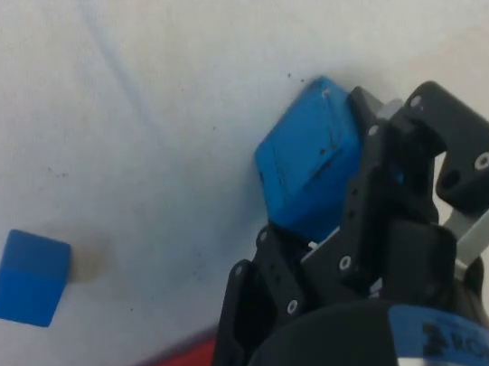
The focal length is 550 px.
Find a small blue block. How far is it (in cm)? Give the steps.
Location: (30, 276)
Opposite edges: (19, 321), (44, 237)
Span in pixels = √((44 − 19)² + (321 − 237)²) = 88 px
True span ≈ 4.0 cm
Depth = focal length × true span / span in pixels = 550 × 4.0 / 88 = 25.0 cm
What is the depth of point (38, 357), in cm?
30.5
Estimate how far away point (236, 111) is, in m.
0.243
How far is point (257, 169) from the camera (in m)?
0.262
